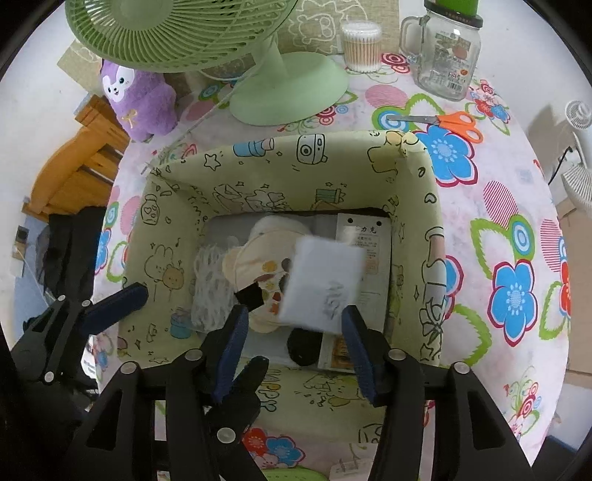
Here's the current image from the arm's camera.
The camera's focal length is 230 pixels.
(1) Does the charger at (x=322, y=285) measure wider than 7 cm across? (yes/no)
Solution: no
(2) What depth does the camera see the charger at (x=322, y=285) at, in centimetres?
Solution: 13.3 cm from the camera.
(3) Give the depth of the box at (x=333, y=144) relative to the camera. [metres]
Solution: Looks like 0.115 m.
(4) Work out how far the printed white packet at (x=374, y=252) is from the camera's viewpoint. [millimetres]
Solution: Roughly 164 mm.
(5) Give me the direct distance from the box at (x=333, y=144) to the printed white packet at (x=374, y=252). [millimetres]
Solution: Approximately 86 mm.
